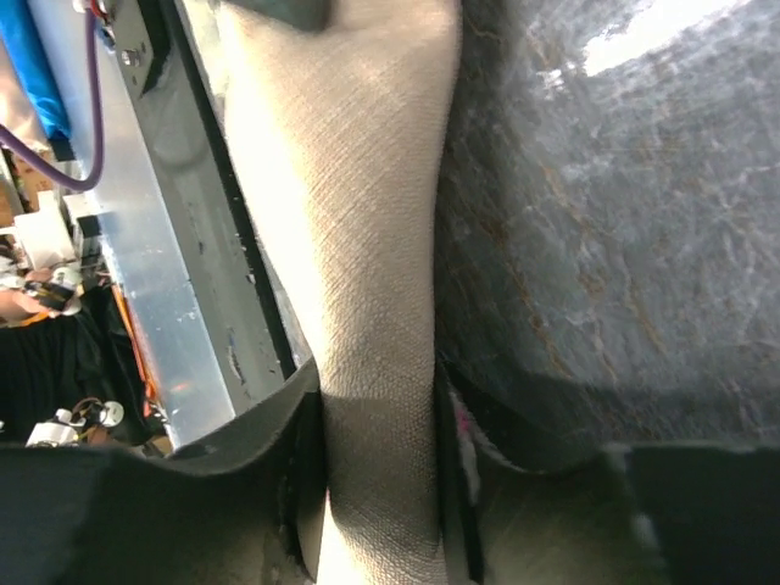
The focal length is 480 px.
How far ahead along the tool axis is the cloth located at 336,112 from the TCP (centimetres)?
0.7

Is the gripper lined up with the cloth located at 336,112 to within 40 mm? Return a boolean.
false

